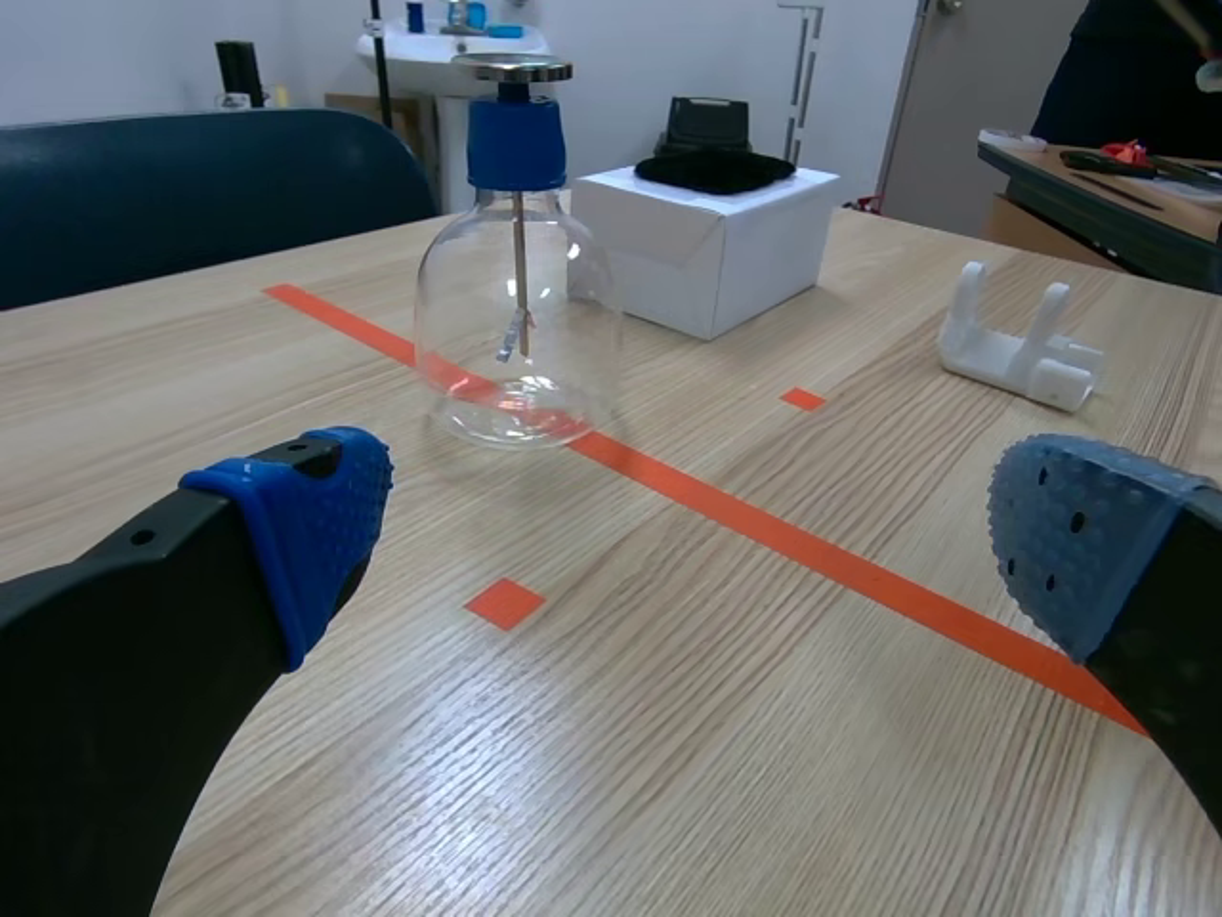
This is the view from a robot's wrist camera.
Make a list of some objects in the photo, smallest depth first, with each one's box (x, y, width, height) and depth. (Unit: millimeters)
clear glass bottle: [414, 53, 208, 396]; 305 mm
white plastic bracket: [938, 262, 166, 151]; 409 mm
white box: [571, 168, 269, 172]; 443 mm
black cloth: [636, 149, 160, 46]; 477 mm
dark blue chair: [0, 109, 437, 200]; 534 mm
cardboard box: [983, 195, 140, 78]; 1161 mm
black device: [216, 40, 49, 69]; 1590 mm
white sink: [357, 21, 193, 76]; 2065 mm
black device: [655, 97, 97, 60]; 2563 mm

